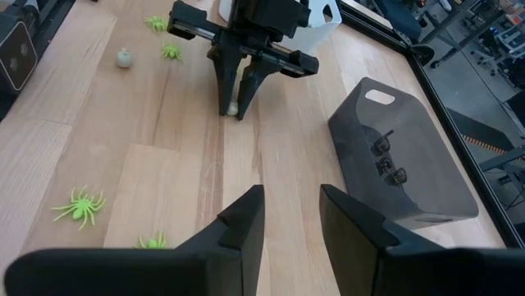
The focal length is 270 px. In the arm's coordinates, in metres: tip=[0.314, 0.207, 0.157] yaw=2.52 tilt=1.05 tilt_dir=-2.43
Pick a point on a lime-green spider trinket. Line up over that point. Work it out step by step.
Lime-green spider trinket: pixel (152, 242)
Spot straight below the gripper: (208, 273)
Error right in the picture: about -0.050 m
Error up in the picture: about 0.017 m
Picture right, in the arm's axes = (cos(yaw), sin(yaw)) = (cos(2.52), sin(2.52)) = (-0.813, 0.582)
Picture up, in the arm's axes = (-sin(yaw), cos(yaw)) = (-0.582, -0.813)
Move = error right * picture right + error up * picture up = -0.050 * (-0.813, 0.582) + 0.017 * (-0.582, -0.813) = (0.031, -0.043) m
New position = tip + move = (0.314, 0.207) + (0.031, -0.043) = (0.345, 0.164) m
Distance to move = sqrt(0.031^2 + (-0.043)^2) = 0.053 m
Already lined up (within 0.02 m)? 0.053 >= 0.02, so no
